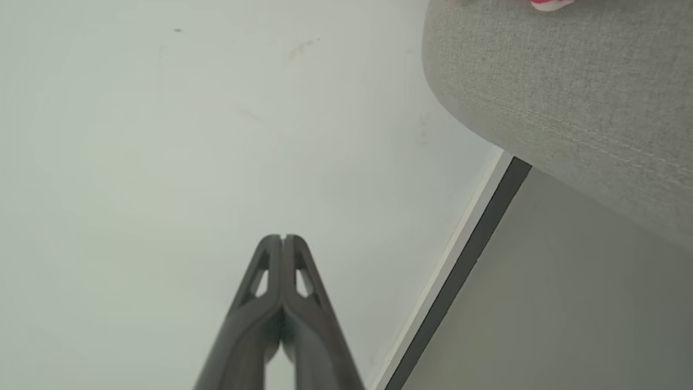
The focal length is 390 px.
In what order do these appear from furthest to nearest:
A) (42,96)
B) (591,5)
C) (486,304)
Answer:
1. (486,304)
2. (42,96)
3. (591,5)

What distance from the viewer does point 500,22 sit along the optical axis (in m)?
0.25

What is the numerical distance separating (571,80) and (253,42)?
0.40 meters

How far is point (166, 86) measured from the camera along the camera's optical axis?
0.51 m

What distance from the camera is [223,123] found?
54.5 cm

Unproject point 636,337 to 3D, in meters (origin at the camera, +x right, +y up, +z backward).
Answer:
(0.339, -0.168, -0.495)

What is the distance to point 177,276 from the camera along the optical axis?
1.984 ft

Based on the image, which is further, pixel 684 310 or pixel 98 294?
pixel 98 294

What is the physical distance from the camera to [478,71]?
275mm

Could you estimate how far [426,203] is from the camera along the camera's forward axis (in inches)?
26.52

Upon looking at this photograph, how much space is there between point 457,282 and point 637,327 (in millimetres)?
307

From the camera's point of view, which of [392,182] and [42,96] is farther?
[392,182]

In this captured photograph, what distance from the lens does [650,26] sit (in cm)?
17.6

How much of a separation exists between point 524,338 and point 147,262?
2.009 ft

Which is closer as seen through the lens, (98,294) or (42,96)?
(42,96)

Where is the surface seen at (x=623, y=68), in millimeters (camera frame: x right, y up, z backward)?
(125, 57, -190)

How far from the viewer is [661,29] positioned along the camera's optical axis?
17.3 cm

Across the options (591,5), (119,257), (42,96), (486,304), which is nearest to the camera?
(591,5)

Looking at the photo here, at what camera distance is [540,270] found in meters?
0.65

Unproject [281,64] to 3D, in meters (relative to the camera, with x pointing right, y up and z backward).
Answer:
(-0.089, 0.181, -0.524)

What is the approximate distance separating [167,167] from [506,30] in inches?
19.01

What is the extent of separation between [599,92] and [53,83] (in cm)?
57.7

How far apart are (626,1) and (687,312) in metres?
0.42
